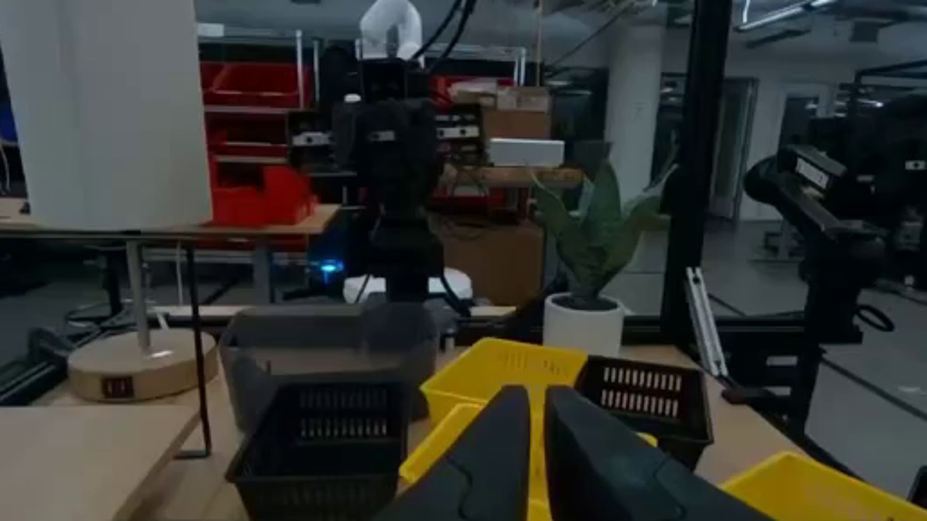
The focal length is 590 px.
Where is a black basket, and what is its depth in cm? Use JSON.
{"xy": [653, 393], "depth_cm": 55.2}
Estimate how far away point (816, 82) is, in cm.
433.1
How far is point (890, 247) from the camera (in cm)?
74.8
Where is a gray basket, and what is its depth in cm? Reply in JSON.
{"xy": [293, 345], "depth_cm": 72.6}
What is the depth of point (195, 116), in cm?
56.9
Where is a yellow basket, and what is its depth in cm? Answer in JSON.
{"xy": [794, 489], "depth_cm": 38.5}
